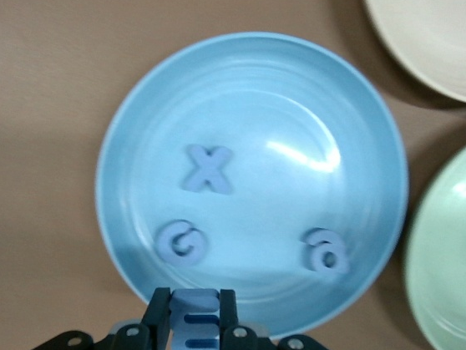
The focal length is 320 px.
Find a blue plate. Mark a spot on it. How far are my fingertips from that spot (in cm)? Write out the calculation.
Where the fingertips would meet: pixel (194, 317), depth ~ 16.4 cm
Blue plate: pixel (251, 170), depth ~ 22.1 cm
Ahead = object depth - fingertip depth = 22.1 - 16.4 = 5.7 cm
Right of the fingertips ~ 3.5 cm
Down from the fingertips ~ -7.9 cm
Total distance = sqrt(ahead**2 + right**2 + down**2) = sqrt(5.7**2 + 3.5**2 + (-7.9)**2) = 10.4 cm
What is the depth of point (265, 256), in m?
0.229
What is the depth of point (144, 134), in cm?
20.8
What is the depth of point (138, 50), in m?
0.213
